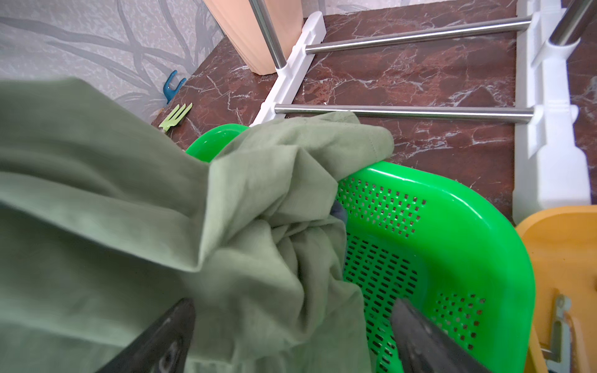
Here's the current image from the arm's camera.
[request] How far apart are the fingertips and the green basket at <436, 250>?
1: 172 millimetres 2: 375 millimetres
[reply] 1
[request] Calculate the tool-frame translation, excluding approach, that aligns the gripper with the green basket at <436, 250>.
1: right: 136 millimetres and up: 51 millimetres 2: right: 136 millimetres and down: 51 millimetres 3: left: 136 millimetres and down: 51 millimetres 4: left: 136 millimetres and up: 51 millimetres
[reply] 2
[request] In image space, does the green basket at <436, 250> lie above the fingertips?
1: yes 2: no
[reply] 1
